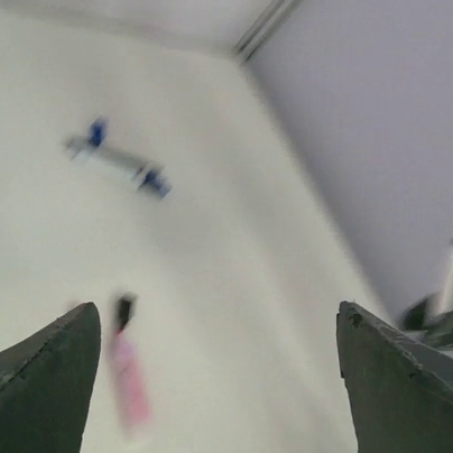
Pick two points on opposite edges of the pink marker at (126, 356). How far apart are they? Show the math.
Real size ≈ 12.4 cm
Opposite edges: (118, 302), (138, 436)
Size in the image = √((138 - 118)² + (436 - 302)²) = 135 px
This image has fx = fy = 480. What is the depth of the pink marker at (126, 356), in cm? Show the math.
Distance = focal length · real size / size in the image = 480 · 12.4 / 135 = 44.1 cm
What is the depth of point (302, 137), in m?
0.874
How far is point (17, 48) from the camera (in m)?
0.552
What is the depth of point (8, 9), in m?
0.573
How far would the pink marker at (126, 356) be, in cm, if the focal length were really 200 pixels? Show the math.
Distance = focal length · real size / size in the image = 200 · 12.4 / 135 = 18.4 cm
